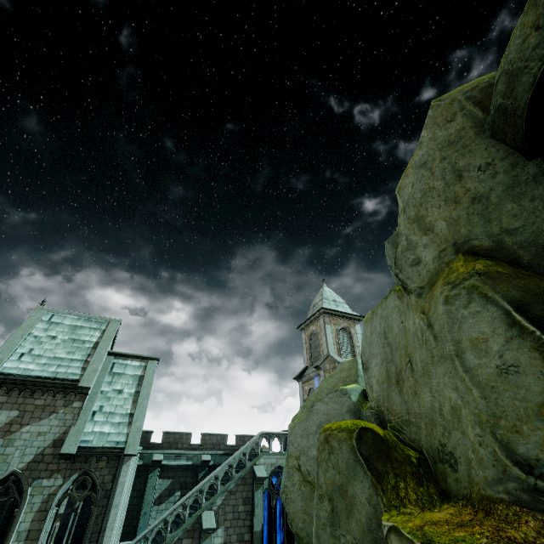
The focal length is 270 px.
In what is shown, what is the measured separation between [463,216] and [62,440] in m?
20.7

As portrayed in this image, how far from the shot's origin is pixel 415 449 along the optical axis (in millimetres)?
3646

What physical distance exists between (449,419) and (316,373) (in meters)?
24.9

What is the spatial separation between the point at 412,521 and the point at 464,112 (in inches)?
205

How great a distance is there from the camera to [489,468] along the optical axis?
93.1 inches

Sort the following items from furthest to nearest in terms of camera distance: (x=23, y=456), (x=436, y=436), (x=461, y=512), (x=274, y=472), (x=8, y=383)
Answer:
(x=274, y=472), (x=8, y=383), (x=23, y=456), (x=436, y=436), (x=461, y=512)

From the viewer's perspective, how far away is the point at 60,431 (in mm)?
15156

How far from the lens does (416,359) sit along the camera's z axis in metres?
3.90

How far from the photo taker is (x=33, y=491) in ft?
44.5

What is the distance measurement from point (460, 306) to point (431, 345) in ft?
2.37

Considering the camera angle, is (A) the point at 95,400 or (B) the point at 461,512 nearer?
(B) the point at 461,512

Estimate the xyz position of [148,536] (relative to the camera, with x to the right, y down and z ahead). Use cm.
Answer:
(-669, 1432, 1471)

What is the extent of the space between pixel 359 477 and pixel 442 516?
1.00 m

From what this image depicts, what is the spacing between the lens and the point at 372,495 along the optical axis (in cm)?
311

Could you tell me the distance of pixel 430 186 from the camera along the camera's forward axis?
4461 mm

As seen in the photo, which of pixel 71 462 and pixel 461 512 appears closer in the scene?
pixel 461 512

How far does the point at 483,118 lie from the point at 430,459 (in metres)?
4.58

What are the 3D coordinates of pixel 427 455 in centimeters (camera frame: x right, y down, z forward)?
(190, 223, 331)

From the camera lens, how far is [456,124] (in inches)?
165

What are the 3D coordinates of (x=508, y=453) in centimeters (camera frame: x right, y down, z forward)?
(192, 147, 220)

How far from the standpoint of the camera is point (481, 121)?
3865 millimetres

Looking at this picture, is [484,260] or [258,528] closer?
[484,260]

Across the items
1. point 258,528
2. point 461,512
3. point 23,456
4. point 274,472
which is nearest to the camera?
point 461,512
